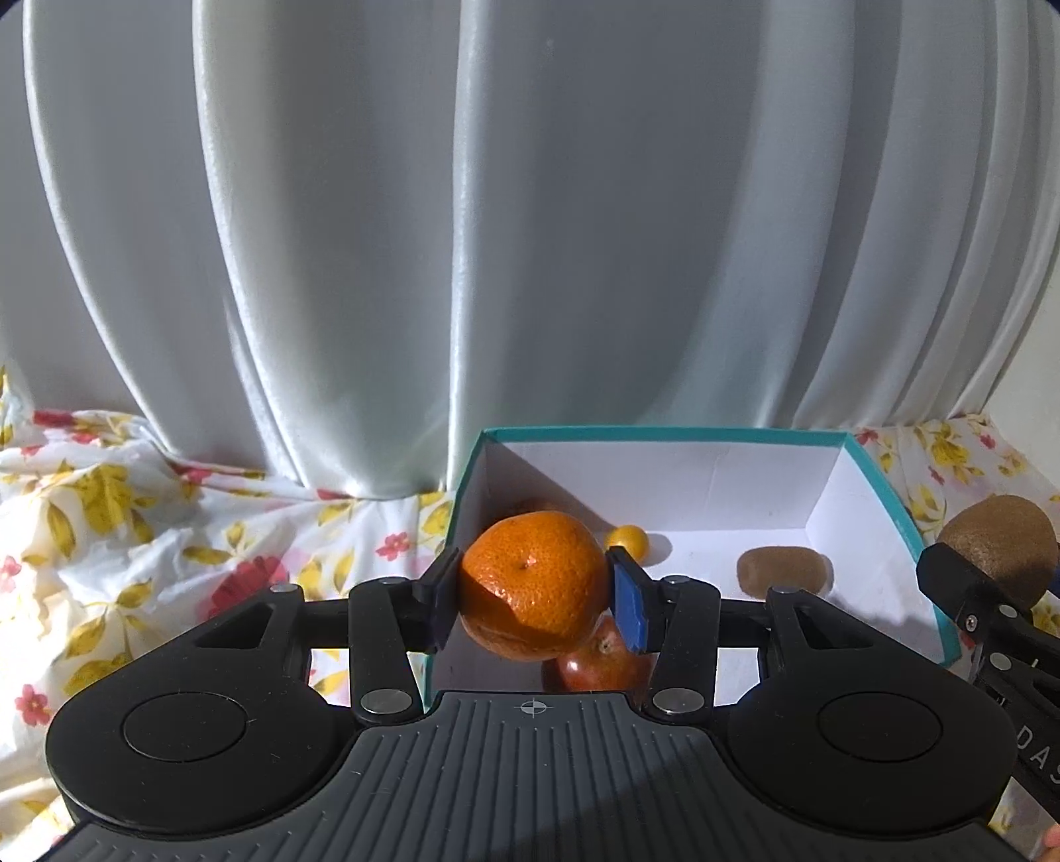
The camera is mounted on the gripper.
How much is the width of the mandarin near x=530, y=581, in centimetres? Roughly 3.9 cm
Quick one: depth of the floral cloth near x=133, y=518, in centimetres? Roughly 32.2 cm
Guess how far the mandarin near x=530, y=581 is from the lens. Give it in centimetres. Roughly 12.0 cm
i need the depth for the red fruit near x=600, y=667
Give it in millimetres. Roughly 259 mm
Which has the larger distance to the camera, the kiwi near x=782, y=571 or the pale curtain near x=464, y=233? The kiwi
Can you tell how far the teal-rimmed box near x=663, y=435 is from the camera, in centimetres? Roughly 34.4 cm
